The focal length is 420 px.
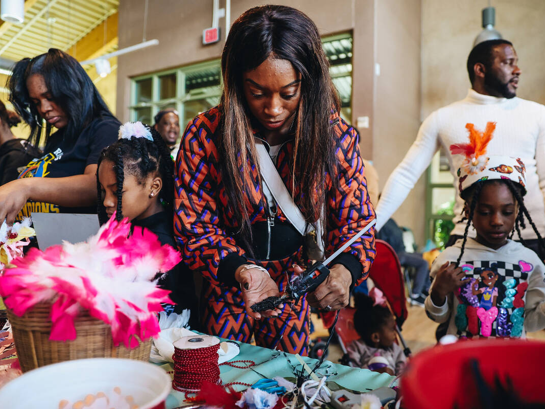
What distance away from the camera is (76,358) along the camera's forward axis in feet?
1.96

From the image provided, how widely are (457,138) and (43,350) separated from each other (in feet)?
5.85

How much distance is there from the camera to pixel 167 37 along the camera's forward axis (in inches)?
302

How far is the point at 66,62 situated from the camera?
4.77ft

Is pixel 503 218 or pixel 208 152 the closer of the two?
pixel 208 152

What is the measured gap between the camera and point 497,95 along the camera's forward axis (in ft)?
6.06

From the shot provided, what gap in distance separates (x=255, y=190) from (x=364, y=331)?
1599 mm

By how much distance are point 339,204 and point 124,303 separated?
719 millimetres

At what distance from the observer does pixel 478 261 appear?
1592mm

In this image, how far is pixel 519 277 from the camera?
153 cm

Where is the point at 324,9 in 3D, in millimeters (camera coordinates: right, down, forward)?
(719, -2692, 5827)

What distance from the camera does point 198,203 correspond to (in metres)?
1.16

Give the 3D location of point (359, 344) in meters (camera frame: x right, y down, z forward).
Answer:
(0.49, 0.79, 2.39)

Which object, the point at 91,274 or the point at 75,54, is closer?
the point at 91,274

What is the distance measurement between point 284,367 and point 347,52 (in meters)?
6.40

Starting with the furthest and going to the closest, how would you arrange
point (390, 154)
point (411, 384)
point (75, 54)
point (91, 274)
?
point (75, 54) > point (390, 154) > point (91, 274) > point (411, 384)

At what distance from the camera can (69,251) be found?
0.63 m

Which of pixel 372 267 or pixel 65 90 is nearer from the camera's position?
pixel 65 90

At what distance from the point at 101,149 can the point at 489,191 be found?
4.53 feet

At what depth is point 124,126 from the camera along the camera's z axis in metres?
1.37

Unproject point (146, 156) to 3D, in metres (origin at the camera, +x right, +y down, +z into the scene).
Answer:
(-0.41, -0.15, 1.37)

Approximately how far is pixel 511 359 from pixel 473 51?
1850 mm

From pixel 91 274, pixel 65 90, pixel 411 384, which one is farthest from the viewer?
pixel 65 90
